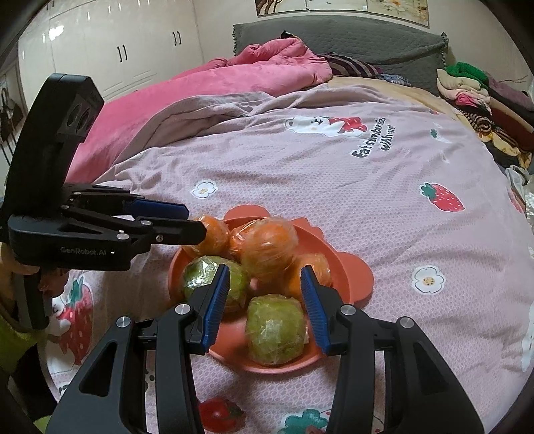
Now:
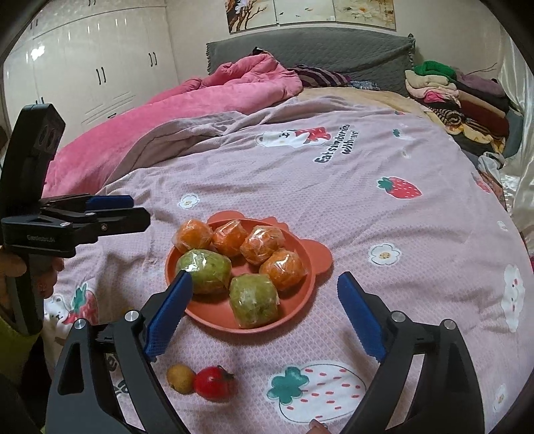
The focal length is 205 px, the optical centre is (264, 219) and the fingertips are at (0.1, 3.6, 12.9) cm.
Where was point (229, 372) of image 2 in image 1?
[237, 405]
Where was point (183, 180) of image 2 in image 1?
[200, 164]
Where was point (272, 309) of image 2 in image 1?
[298, 349]
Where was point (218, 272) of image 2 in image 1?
[233, 289]
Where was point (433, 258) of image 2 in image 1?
[475, 288]
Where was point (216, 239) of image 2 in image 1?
[233, 244]
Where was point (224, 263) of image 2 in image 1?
[242, 277]
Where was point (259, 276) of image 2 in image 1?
[286, 301]
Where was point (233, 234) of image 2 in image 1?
[255, 240]
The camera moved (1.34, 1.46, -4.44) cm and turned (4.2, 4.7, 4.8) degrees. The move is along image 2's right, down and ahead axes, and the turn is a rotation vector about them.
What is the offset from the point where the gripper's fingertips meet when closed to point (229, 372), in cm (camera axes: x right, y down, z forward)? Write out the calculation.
In image 1: (237, 405)
Lens distortion: too large to triangulate
Depth by eye: about 13.1 cm
Right of the camera: about -2.9 cm
Down from the camera: about 12.4 cm
Offset = (right, down, depth) - fingertips = (-2.9, 12.4, 13.1) - (0.1, 3.6, 12.9) = (-3.0, 8.8, 0.2) cm
Between the fingers? no
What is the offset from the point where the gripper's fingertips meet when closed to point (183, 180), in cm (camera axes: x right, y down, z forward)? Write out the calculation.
In image 1: (200, 164)
Lens distortion: small
Corrected for the turn = (200, 164) rotated by (-4.2, -4.7, -4.8) degrees = (178, 185)
Disparity in x = 178 - 183 = -5 px, too small to triangulate
Depth by eye: about 31.6 cm
Right of the camera: about -13.4 cm
Down from the camera: about -6.5 cm
Offset = (right, down, depth) - fingertips = (-13.4, -6.5, 31.6) - (0.1, 3.6, 12.9) = (-13.5, -10.1, 18.7) cm
Between the fingers? no
